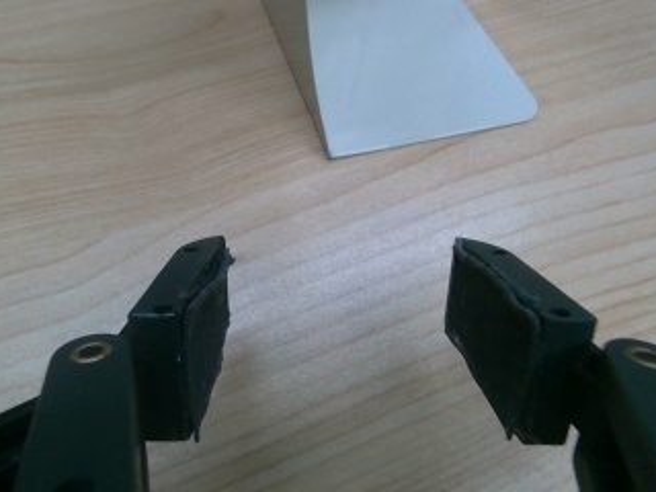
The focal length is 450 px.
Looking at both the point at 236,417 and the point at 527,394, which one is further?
the point at 236,417

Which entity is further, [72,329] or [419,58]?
[419,58]

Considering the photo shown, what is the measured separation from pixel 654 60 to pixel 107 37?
0.731ft

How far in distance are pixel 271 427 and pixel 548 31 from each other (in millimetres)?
195

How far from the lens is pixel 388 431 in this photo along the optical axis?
109mm

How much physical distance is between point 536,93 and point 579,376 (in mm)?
138

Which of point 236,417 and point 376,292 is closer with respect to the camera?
point 236,417

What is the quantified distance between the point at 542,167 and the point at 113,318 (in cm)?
14.4

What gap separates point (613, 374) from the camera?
0.064 meters

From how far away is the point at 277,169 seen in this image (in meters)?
0.145

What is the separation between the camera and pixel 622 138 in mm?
168

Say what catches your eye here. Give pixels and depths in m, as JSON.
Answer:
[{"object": "grey metal base plate", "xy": [404, 70], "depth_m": 0.176}, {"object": "pale wooden table", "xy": [46, 154], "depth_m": 0.139}]

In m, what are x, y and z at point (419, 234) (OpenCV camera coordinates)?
(0.027, -0.003, 0.138)

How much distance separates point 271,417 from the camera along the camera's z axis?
0.107 metres

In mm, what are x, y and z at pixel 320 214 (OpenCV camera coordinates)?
(-3, -10, 138)

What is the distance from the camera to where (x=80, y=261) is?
122mm

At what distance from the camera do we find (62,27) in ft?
0.559

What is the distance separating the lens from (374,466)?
0.104 meters
